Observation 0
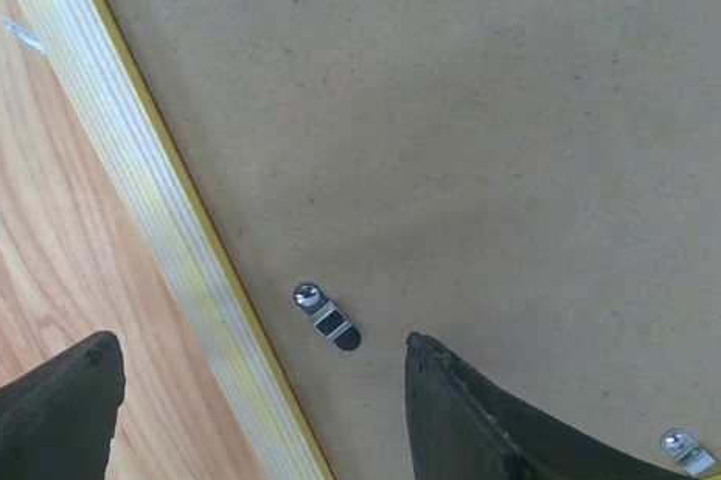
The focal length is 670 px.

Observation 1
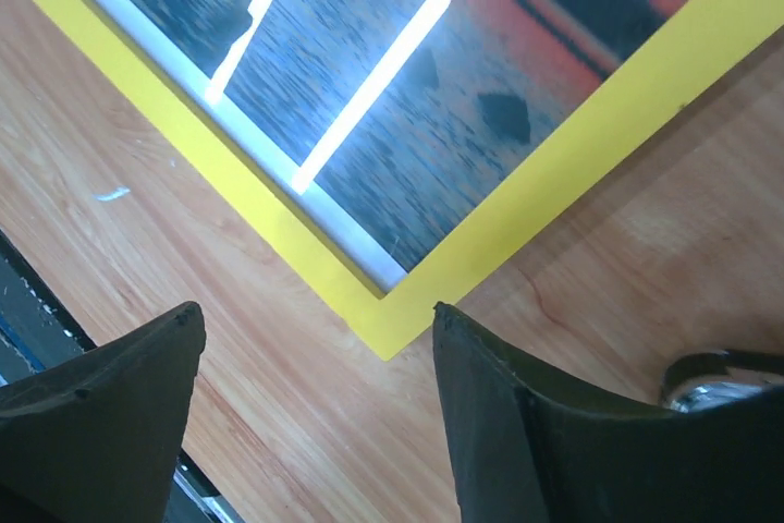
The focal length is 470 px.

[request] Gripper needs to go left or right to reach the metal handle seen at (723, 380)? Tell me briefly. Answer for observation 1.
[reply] I'm going with right.
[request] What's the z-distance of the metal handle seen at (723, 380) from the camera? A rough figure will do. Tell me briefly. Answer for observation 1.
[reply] Maybe 5 inches.
